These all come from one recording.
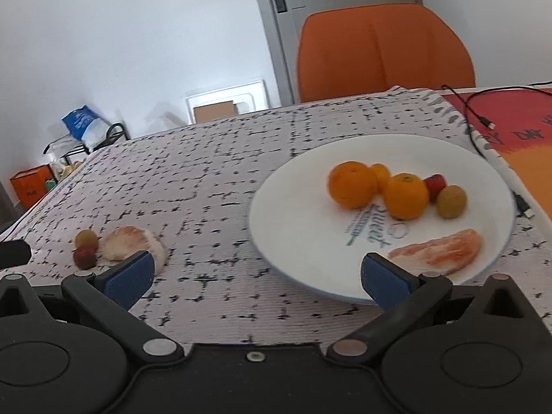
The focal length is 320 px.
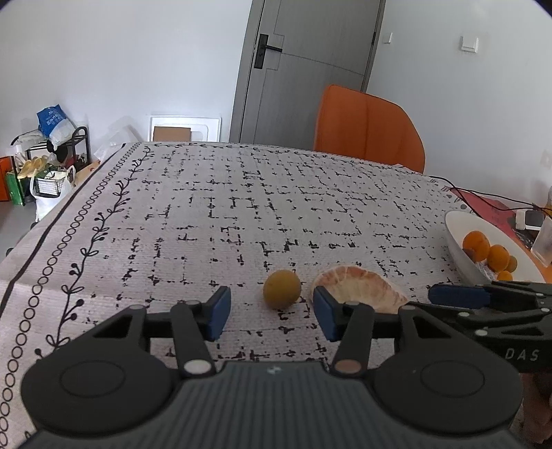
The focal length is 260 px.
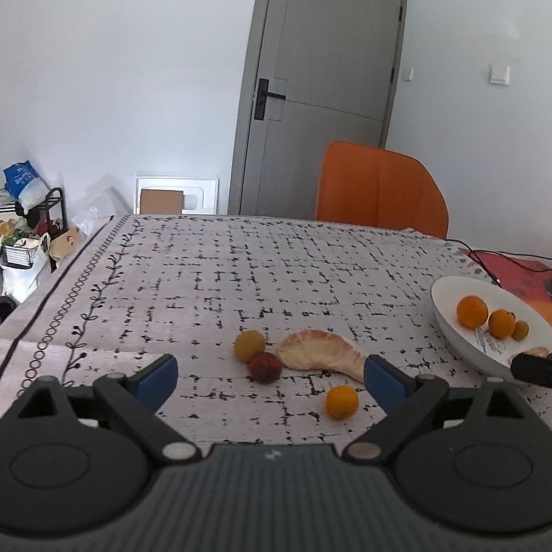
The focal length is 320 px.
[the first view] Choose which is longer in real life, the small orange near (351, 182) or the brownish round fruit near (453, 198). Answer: The small orange
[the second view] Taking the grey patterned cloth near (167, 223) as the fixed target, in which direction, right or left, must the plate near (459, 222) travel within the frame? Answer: Left
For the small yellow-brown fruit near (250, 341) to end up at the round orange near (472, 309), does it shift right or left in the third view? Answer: Right
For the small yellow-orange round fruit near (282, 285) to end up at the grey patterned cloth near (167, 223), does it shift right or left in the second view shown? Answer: Left
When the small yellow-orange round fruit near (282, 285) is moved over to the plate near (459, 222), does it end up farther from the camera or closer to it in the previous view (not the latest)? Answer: Farther
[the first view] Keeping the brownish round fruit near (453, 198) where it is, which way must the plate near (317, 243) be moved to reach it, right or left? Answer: Right
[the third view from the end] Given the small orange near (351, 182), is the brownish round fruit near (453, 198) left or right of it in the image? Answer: Right
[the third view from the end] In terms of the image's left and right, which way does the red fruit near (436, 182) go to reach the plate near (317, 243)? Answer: Left
